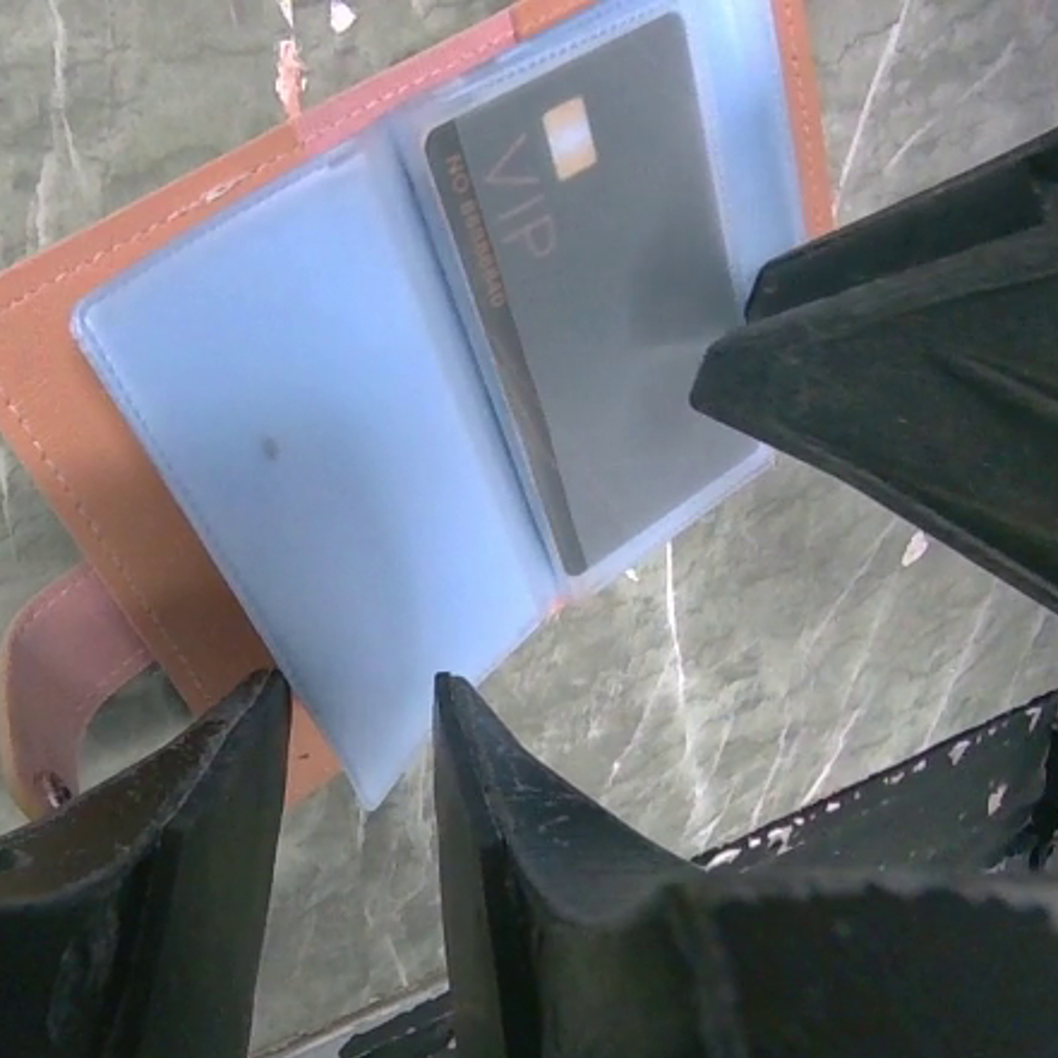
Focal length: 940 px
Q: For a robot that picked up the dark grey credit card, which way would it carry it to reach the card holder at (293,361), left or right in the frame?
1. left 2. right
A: 1. left
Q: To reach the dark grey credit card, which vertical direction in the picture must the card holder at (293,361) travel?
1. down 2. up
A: 2. up
